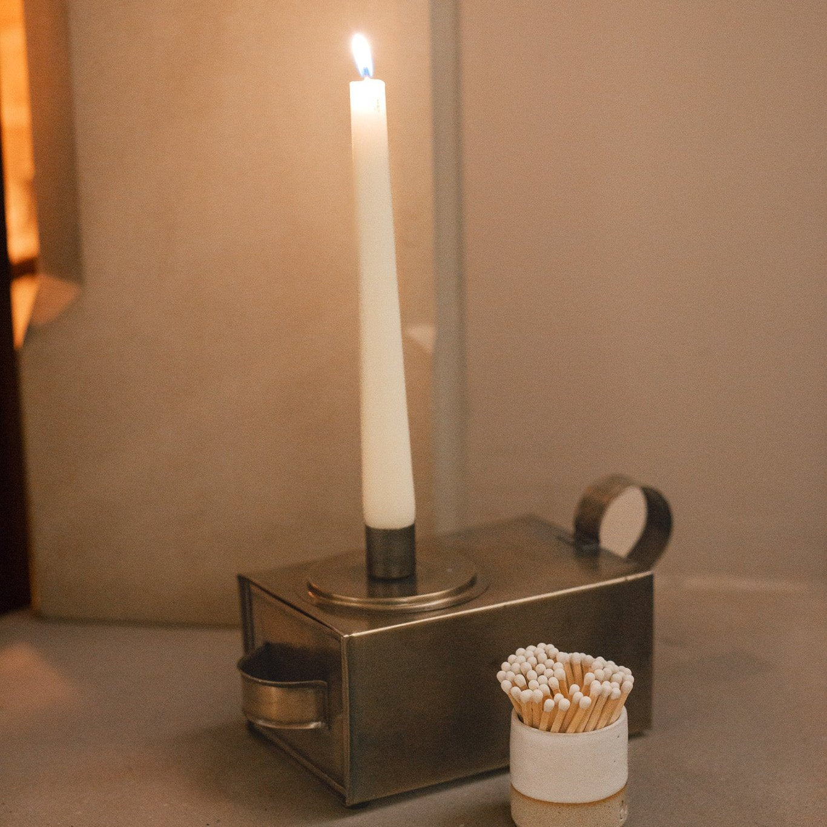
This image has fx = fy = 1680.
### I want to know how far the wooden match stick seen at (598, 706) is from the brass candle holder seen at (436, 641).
The actual distance between the wooden match stick seen at (598, 706) and the brass candle holder seen at (436, 641) is close to 8.3 centimetres.

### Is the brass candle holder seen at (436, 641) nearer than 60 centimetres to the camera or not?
no

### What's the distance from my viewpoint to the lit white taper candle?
The range from the camera to the lit white taper candle is 75.9 centimetres.

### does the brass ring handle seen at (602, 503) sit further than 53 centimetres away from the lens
yes

